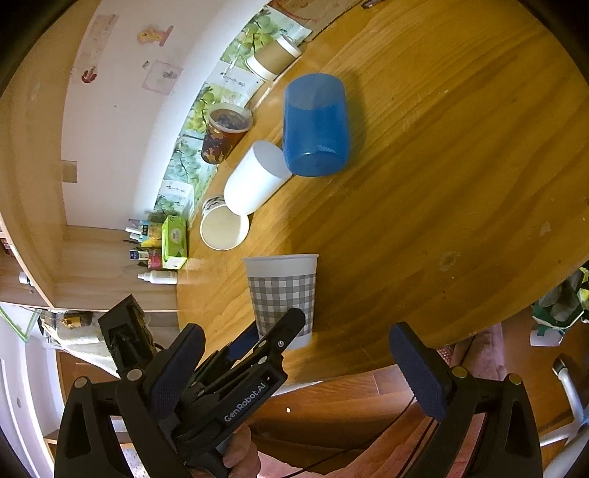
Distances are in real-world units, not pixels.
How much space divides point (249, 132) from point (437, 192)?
347 millimetres

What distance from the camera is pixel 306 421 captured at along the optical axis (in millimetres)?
1163

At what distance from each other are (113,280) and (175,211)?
0.993ft

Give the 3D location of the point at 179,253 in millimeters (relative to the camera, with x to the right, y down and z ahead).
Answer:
(-309, -16, 537)

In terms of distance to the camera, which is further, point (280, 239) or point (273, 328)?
point (280, 239)

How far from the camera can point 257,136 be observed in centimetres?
33.8

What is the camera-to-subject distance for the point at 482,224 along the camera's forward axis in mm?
116

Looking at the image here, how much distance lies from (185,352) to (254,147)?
222 mm

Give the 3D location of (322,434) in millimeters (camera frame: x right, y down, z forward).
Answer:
(145, 1053, 1065)

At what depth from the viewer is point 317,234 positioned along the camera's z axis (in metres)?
0.228

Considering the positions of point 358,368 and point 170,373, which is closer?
point 170,373

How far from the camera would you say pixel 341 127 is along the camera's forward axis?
0.172m

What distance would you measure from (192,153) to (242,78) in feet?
0.761

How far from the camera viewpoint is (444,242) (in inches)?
5.44

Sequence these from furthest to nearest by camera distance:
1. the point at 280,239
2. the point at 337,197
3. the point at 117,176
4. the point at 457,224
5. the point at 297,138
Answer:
the point at 117,176 → the point at 280,239 → the point at 337,197 → the point at 297,138 → the point at 457,224

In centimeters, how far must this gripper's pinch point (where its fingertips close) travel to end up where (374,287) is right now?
8.0

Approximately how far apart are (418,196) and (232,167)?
34.6cm

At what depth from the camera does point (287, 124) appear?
191 mm

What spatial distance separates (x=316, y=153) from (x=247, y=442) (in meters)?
0.241

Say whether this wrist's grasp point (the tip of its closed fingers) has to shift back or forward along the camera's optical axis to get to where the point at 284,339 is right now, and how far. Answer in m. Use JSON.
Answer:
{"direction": "forward", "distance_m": 0.028}

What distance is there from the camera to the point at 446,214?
0.137 metres

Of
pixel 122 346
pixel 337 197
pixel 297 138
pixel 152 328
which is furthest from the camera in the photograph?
pixel 152 328

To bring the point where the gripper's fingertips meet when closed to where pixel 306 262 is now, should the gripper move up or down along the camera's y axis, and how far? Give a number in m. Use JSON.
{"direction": "up", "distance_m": 0.034}

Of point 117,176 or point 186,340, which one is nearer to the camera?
point 186,340

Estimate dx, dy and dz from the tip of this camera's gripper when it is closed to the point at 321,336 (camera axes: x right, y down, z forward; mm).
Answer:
(22, 41, 87)

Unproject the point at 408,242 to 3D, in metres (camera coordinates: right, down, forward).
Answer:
(0.084, -0.013, 0.159)

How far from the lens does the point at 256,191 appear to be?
0.254 meters
